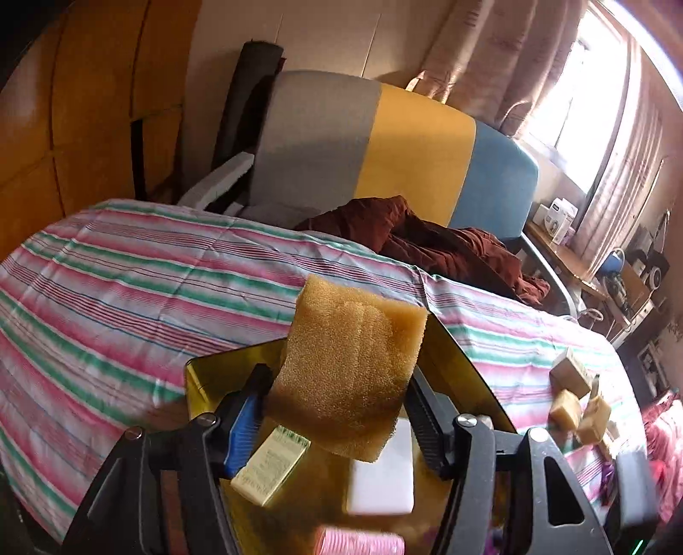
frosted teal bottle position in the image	not in frame
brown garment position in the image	column 431, row 238
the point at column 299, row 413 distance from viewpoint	0.097 m
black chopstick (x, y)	can't see any black chopstick
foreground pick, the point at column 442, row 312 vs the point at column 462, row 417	the point at column 462, row 417
